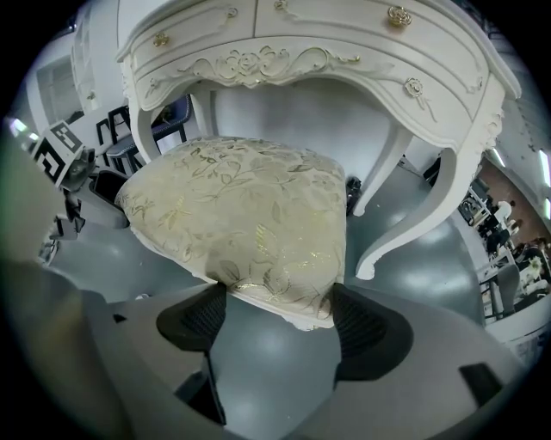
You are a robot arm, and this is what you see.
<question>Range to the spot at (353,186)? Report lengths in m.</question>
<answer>0.563 m</answer>
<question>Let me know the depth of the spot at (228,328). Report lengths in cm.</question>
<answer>38.0 cm</answer>
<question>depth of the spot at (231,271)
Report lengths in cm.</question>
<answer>7.8 cm</answer>
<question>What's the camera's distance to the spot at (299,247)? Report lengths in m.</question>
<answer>0.091 m</answer>
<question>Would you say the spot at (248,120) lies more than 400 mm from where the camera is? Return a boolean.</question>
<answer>True</answer>
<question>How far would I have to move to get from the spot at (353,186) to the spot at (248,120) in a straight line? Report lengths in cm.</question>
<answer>62.4 cm</answer>
